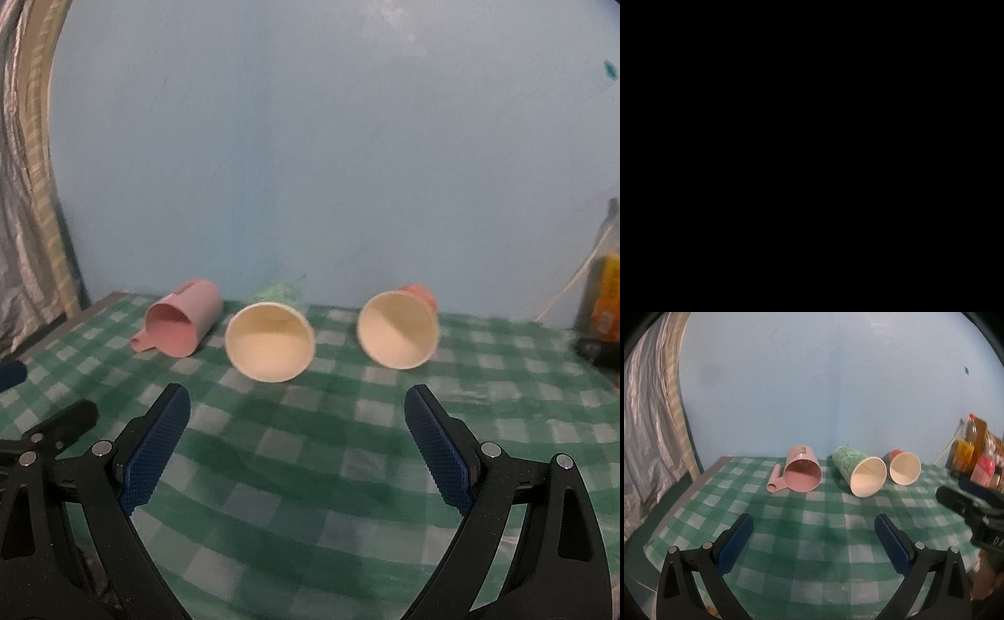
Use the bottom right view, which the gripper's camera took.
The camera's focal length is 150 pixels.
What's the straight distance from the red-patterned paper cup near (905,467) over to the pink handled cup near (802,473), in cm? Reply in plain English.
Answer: The vector from the red-patterned paper cup near (905,467) to the pink handled cup near (802,473) has a length of 27.8 cm.
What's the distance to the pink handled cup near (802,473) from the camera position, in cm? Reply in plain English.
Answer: Measured from the camera, the pink handled cup near (802,473) is 32.4 cm away.
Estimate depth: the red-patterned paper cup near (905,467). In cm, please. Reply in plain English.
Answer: In this image, the depth of the red-patterned paper cup near (905,467) is roughly 34.6 cm.
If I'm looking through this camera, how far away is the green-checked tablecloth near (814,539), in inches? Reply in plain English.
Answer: The estimated depth of the green-checked tablecloth near (814,539) from the camera is 7.4 in.
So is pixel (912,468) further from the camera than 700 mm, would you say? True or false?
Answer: false
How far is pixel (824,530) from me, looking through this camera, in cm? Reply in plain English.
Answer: The range from the camera to pixel (824,530) is 20.3 cm.
